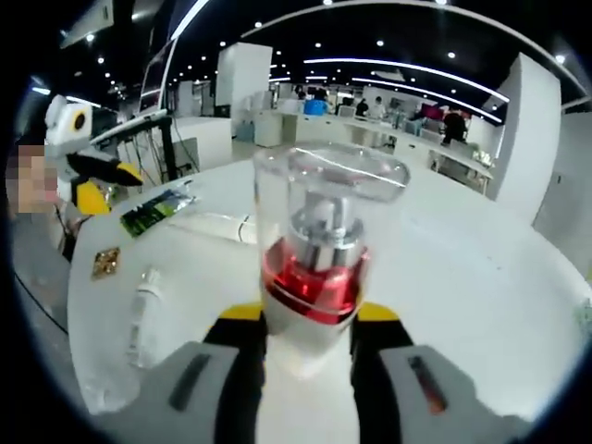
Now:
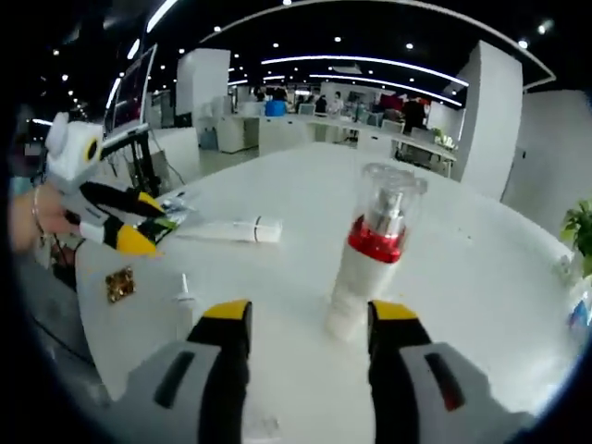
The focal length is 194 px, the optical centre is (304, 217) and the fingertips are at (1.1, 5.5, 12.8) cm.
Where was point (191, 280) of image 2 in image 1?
[163, 272]
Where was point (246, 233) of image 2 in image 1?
[232, 231]
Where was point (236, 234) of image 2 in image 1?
[223, 230]
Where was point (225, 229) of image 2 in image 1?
[216, 227]
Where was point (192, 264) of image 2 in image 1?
[174, 255]
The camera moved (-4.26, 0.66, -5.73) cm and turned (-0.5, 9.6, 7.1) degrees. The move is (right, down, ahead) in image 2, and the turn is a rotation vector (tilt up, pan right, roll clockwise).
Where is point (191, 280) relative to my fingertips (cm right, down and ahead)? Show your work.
Same point in image 1: (163, 272)
Lens distortion: too large to triangulate
Depth by eye ≈ 21.8 cm
Right of the camera ≈ -15.2 cm
Down from the camera ≈ 8.4 cm
Offset = (right, down, depth) − fingertips = (-15.2, 8.4, 21.8) − (1.1, 5.5, 12.8) = (-16.3, 2.9, 9.0) cm
Would the fingertips close on that exact spot? no
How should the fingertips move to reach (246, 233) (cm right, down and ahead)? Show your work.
Same point in image 1: (232, 231)
Lens distortion: small
Corrected for the turn = (232, 231) rotated by (0.5, -9.6, -7.1) degrees = (195, 242)
Disparity in x = 195 − 246 = -51 px
Pixels from centre = 195 − 304 = -109 px
Depth = (focal length × move right − pixels from centre × move ahead) / disparity = (194 × (-4.26) − (-109) × (-5.73)) / (-51) = (-826.44 − 624.57) / (-51) = -1451.01 / (-51) = 28.5 cm
Right of the camera ≈ -8.7 cm
Down from the camera ≈ 2.4 cm
Offset = (right, down, depth) − fingertips = (-8.7, 2.4, 28.5) − (1.1, 5.5, 12.8) = (-9.8, -3.1, 15.7) cm
Would the fingertips close on that exact spot? no
